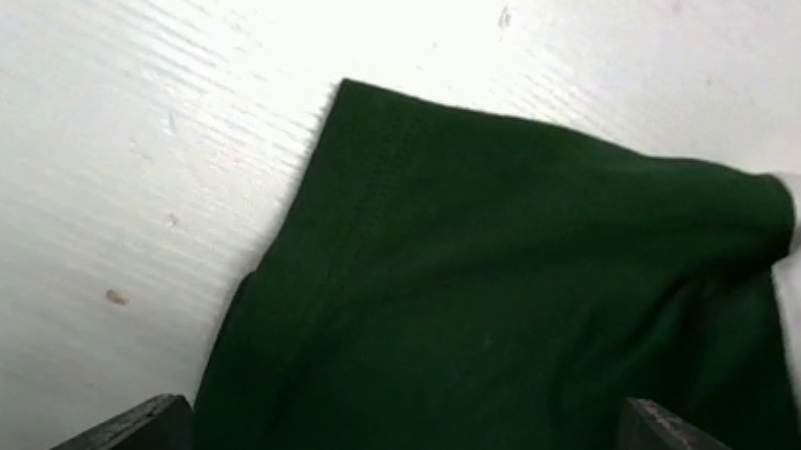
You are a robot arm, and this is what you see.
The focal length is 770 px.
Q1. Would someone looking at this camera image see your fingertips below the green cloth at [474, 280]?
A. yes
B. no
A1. A.

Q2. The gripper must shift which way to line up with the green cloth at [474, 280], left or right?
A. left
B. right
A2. B.

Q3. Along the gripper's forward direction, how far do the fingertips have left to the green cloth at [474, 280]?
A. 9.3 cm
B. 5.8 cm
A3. A.

